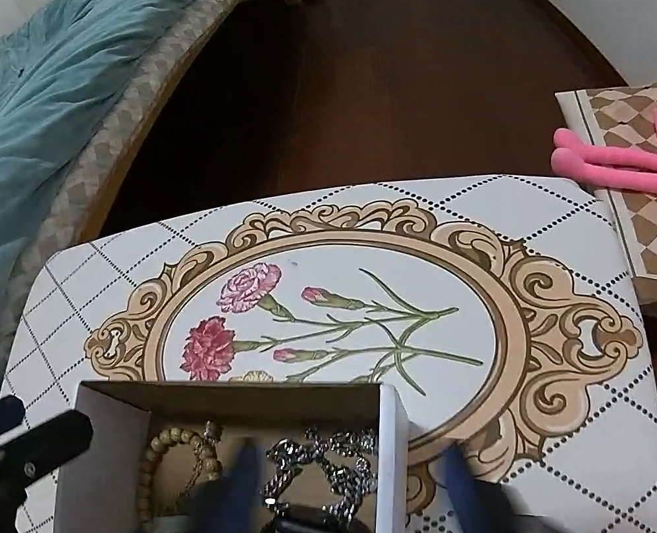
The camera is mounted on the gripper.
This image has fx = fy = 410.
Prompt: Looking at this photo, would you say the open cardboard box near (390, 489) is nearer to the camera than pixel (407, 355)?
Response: Yes

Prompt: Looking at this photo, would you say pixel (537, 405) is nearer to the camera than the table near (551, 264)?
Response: Yes

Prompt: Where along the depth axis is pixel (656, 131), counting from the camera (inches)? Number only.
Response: 20.5

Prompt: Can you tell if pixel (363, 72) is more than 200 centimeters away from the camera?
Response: No

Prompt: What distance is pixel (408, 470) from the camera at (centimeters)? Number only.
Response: 18.9

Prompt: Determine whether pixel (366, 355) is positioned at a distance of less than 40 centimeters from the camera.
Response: Yes

